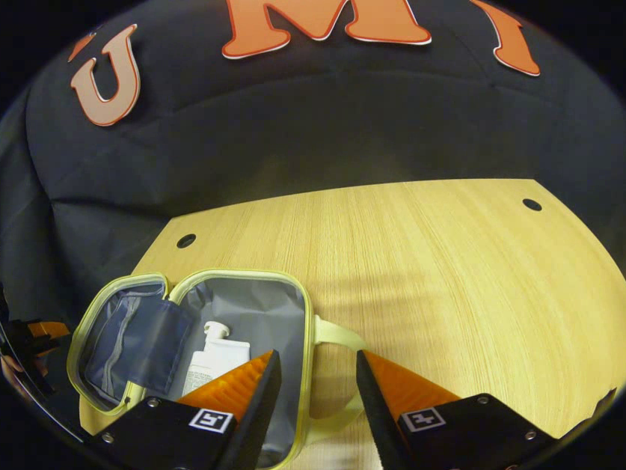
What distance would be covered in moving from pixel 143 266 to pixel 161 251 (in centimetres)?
6.0

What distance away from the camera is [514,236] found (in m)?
0.324

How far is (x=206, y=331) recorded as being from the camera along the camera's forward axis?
0.259 metres

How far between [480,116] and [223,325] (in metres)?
0.593

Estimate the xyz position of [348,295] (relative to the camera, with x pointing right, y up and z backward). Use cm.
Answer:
(4.7, -9.0, -30.6)

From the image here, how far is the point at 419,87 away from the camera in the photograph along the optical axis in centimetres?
30.6

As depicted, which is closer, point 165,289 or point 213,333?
point 213,333

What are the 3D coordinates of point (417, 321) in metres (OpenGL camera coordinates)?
(0.128, -0.117, -0.254)

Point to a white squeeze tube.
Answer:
(226, 353)

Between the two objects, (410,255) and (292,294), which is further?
(410,255)

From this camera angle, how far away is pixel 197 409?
2.37 inches

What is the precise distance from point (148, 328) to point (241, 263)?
0.657 feet

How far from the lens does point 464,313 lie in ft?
0.803

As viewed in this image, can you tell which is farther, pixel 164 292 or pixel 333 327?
pixel 164 292

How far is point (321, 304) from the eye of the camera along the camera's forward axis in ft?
0.986

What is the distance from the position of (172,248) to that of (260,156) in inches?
11.60

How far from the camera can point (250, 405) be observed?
0.249ft

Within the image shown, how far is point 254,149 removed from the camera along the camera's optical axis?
16.62 inches

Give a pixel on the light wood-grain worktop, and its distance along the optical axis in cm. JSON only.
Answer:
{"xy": [468, 276], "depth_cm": 28.8}
